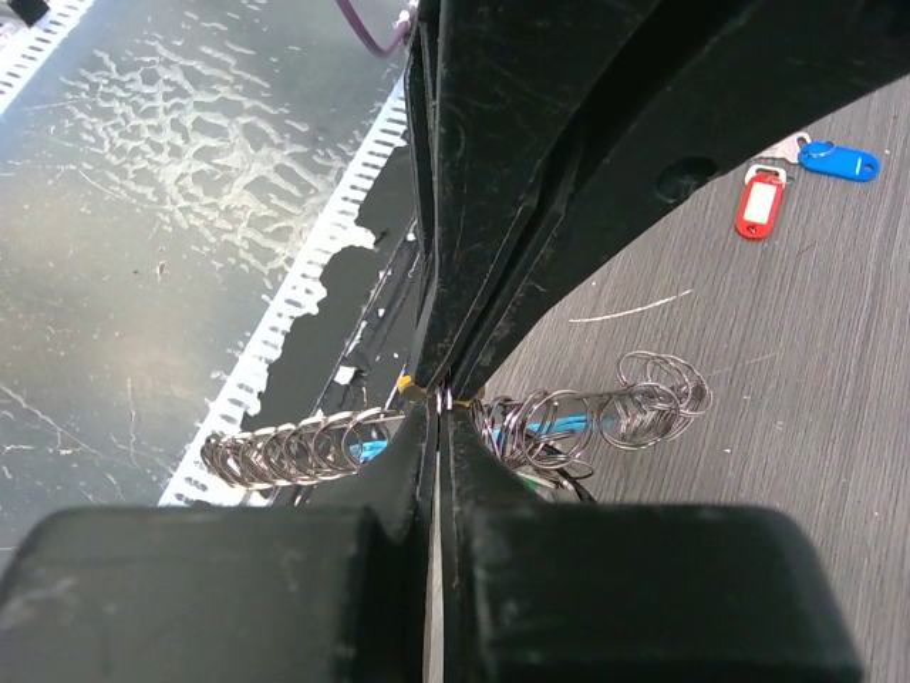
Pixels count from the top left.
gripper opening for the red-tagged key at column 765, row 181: 0.02 metres
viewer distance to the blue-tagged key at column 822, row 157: 0.37 metres
